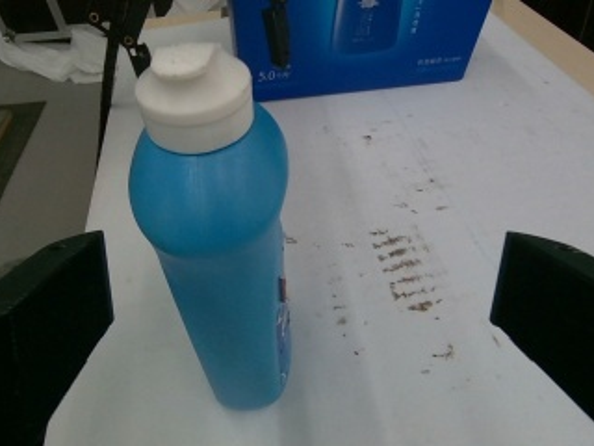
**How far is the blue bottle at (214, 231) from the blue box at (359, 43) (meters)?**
0.349 meters

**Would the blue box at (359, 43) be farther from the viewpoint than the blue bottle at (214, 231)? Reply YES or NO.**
YES

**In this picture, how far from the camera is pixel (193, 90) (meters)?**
0.101 meters

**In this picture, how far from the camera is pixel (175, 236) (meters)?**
0.114 meters

